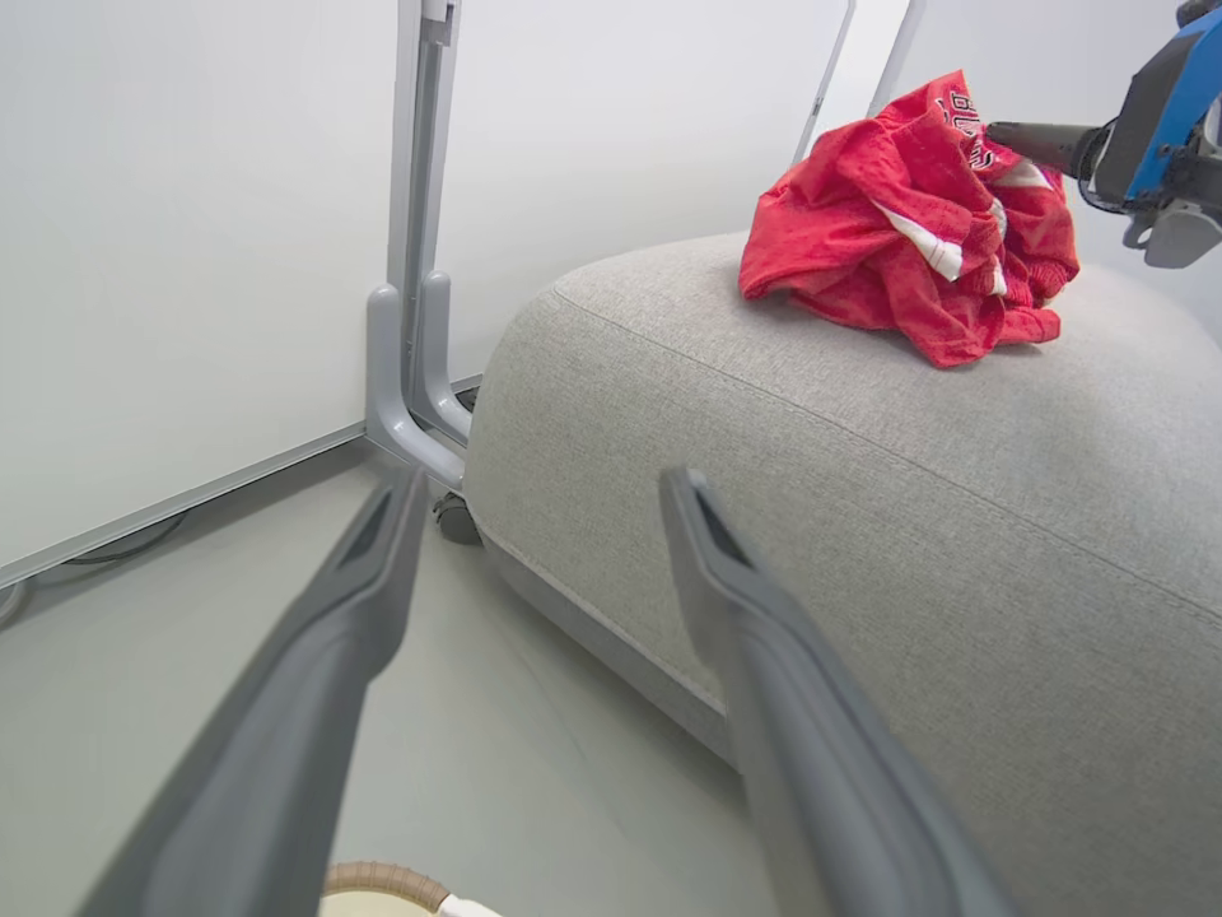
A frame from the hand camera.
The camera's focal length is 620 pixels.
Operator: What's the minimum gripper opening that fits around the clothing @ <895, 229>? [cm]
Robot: 21 cm.
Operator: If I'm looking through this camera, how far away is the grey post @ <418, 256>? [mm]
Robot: 686 mm.
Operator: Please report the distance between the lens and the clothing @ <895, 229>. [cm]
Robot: 37 cm.
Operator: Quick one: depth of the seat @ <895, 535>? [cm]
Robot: 33 cm.
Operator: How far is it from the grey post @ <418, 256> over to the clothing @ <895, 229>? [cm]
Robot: 48 cm.
